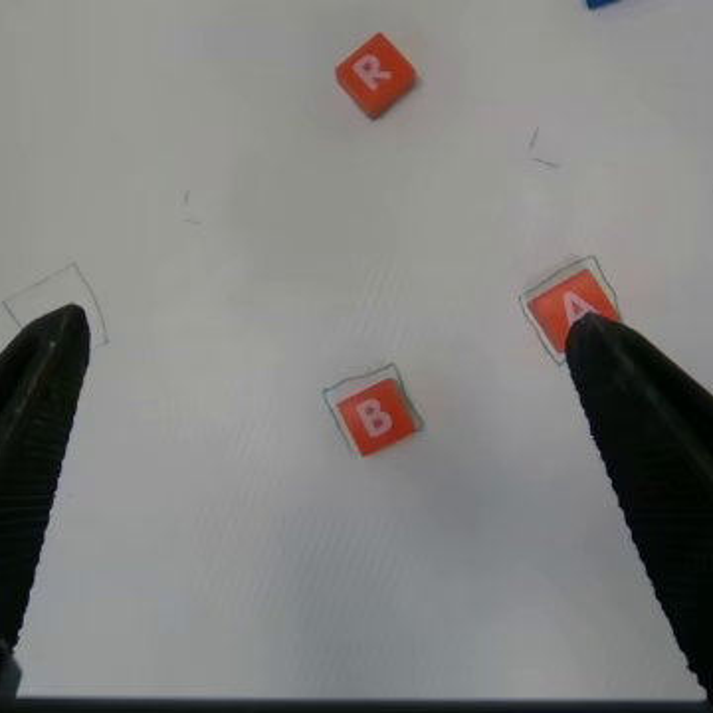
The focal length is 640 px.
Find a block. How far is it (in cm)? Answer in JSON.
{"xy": [375, 72], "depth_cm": 32.4}
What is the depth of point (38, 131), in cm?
37.1
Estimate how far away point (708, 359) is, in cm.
30.4
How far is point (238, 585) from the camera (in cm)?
33.3
